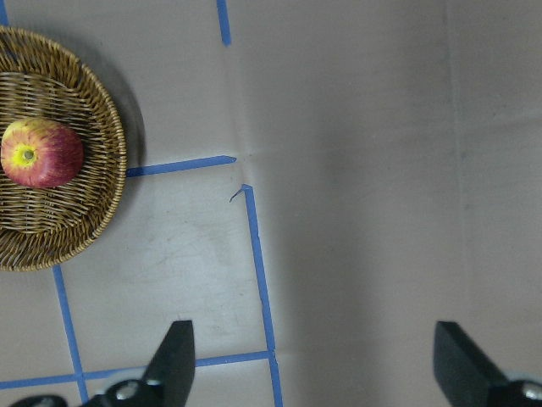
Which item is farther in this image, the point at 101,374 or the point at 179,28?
the point at 101,374

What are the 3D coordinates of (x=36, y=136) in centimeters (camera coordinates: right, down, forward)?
(-23.6, -6.4, 38.4)

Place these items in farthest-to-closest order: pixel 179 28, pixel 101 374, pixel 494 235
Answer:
pixel 101 374 > pixel 494 235 > pixel 179 28

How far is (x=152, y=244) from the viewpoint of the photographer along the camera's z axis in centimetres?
45.9

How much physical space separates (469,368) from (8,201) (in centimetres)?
49.4

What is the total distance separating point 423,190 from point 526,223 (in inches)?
5.06

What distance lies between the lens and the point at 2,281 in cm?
46.7

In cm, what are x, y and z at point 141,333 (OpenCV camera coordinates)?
(-16.5, 15.8, 47.7)

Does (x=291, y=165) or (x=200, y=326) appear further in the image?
(x=200, y=326)

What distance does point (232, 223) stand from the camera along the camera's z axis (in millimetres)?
455

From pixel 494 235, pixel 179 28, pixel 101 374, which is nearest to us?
pixel 179 28

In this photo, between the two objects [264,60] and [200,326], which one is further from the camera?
[200,326]

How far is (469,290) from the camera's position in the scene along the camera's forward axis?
0.468m

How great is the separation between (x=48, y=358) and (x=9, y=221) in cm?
17.4

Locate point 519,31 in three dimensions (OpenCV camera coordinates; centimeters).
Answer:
(25.7, -18.2, 41.8)

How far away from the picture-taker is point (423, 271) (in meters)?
0.463

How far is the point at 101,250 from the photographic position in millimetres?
460

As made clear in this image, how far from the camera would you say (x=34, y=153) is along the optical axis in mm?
386

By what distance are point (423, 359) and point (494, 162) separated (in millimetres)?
249

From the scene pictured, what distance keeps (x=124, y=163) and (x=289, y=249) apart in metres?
0.202

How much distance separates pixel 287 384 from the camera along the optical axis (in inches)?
19.15

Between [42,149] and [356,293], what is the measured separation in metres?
0.370

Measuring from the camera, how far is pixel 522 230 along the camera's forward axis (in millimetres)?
456
